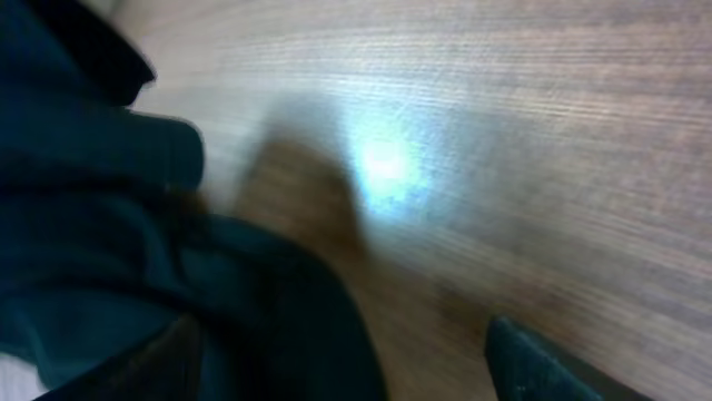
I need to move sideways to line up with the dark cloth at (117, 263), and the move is 4.7 inches to the left.
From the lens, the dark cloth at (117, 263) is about 7.1 inches away.
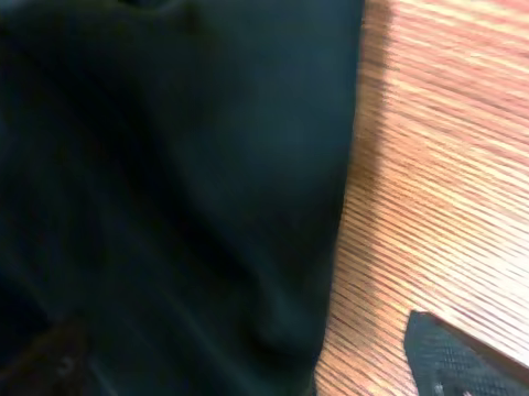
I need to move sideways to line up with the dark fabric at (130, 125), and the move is 2.2 inches to the left.
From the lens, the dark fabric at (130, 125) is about 6.1 inches away.
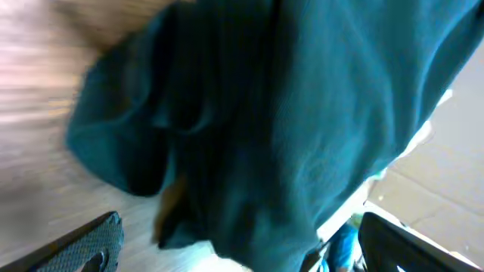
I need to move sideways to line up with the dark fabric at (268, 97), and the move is 0.4 inches to the right.
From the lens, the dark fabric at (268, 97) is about 3.9 inches away.
